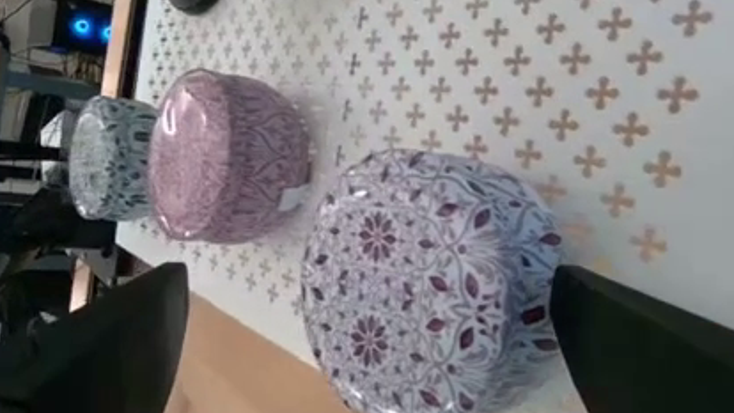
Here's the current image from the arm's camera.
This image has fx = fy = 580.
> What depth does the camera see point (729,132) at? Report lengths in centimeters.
I'd say 11.6 centimeters.
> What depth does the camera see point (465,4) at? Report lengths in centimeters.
I'd say 16.4 centimeters.
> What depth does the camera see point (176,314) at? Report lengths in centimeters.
I'd say 9.9 centimeters.
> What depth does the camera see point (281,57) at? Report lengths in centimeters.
I'd say 22.7 centimeters.
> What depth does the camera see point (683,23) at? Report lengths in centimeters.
I'd say 12.3 centimeters.
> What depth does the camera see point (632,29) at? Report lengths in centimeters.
I'd say 13.0 centimeters.
